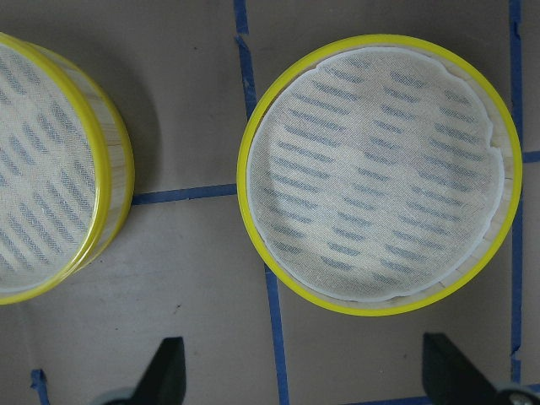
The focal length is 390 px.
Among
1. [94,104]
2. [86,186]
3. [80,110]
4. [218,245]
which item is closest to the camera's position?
[80,110]

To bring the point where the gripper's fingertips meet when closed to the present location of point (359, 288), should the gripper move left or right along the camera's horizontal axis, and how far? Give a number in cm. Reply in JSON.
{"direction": "right", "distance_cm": 6.7}

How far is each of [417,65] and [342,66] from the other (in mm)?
59

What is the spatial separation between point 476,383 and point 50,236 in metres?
0.345

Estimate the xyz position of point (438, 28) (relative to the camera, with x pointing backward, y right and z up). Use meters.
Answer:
(-0.342, 0.145, 0.152)

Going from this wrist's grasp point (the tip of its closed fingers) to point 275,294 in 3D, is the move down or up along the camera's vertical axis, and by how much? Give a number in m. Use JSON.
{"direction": "down", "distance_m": 0.033}

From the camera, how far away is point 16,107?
0.326 meters

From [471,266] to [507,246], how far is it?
0.273 feet

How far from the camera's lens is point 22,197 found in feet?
1.114

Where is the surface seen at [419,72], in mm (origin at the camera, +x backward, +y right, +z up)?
(-318, 120, 106)

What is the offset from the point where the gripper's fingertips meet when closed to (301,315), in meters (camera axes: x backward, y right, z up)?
(-0.227, 0.018, -0.054)

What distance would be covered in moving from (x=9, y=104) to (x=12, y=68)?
2.9 centimetres

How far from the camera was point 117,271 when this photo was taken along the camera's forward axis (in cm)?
37.9

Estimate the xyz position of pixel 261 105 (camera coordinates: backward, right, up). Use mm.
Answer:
(-301, -8, 75)

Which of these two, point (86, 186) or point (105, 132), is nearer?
point (105, 132)

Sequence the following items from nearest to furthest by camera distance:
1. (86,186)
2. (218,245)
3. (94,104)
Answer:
(94,104), (86,186), (218,245)

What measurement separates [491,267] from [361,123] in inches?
7.65

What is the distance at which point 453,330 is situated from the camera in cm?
39.0

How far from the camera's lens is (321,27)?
342 millimetres

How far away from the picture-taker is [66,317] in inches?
15.26

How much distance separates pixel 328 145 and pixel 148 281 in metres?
0.215

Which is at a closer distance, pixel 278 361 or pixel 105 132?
pixel 105 132

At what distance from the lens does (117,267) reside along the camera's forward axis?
37.9 cm

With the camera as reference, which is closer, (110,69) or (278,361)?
(110,69)

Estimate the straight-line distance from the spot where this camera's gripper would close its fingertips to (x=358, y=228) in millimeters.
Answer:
201

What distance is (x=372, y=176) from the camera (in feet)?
1.117

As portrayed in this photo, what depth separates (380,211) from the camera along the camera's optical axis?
0.345m
